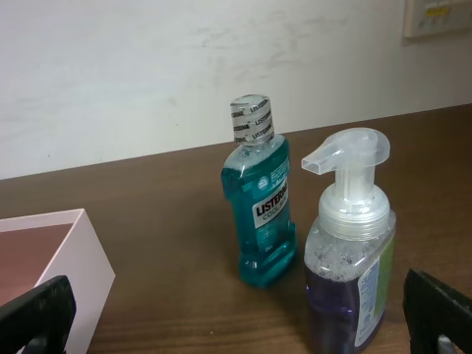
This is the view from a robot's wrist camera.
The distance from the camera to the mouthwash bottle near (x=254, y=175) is 25.1 cm.
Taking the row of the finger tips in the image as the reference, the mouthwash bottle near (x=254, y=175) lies above it.
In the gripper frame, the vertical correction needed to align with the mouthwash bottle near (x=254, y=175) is 3.3 cm down.
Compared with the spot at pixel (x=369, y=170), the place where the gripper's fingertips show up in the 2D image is lower.
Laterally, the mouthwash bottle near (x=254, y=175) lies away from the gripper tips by 2.1 cm to the right.
